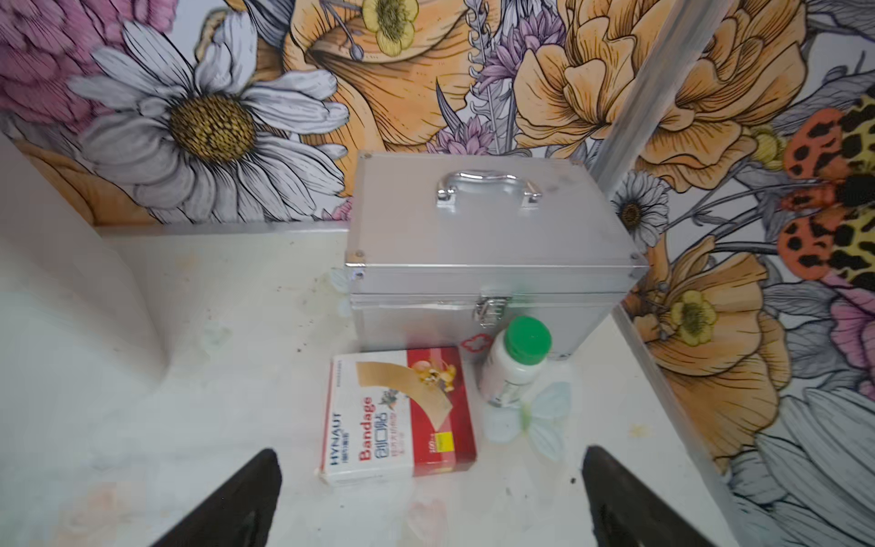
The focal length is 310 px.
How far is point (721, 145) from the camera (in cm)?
35.2
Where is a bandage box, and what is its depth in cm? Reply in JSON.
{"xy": [398, 417], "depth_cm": 28.0}
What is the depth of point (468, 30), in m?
0.357
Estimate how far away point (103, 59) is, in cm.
32.8
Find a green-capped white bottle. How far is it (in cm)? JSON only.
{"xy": [518, 360], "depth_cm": 27.1}
